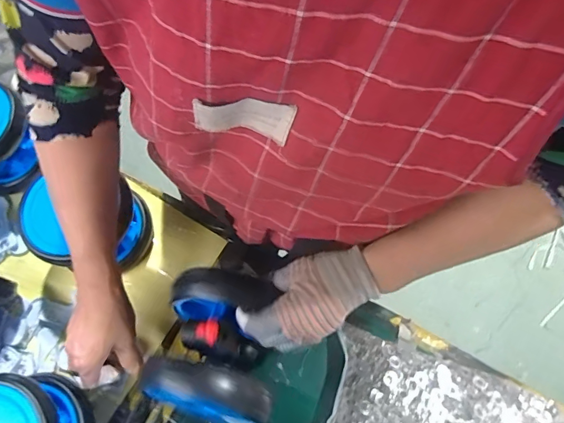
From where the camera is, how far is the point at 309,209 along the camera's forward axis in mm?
329

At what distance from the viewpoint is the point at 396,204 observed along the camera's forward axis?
0.302m

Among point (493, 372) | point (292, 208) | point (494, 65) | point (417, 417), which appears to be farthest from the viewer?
point (493, 372)

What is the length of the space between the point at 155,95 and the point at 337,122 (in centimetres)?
11.7

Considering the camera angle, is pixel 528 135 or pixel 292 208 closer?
pixel 528 135

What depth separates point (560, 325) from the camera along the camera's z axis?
1.248m

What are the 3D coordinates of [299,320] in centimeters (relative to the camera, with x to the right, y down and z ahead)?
(1.4, 9.9, 39.3)

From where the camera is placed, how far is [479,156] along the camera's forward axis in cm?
24.5

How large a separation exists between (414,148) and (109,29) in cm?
20.6

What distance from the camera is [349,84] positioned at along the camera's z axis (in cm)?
21.6

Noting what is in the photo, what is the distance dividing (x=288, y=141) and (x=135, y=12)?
0.122 m

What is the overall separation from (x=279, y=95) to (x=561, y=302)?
1.342m

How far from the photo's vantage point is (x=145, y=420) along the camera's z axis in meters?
0.503

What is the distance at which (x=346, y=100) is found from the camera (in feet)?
0.739

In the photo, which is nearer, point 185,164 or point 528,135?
point 528,135

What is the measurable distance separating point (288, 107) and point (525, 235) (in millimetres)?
252

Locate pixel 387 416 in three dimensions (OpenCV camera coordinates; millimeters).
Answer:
(110, 217, 470)

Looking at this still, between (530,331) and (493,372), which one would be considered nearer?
(493,372)

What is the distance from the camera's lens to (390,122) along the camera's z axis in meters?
0.232

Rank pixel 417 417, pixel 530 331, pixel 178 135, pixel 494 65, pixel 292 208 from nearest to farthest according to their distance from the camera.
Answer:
pixel 494 65 < pixel 178 135 < pixel 292 208 < pixel 417 417 < pixel 530 331

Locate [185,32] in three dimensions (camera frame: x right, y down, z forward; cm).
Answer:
(-5.0, -9.2, 20.2)

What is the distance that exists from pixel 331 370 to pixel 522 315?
94.6cm

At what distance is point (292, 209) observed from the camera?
0.335m
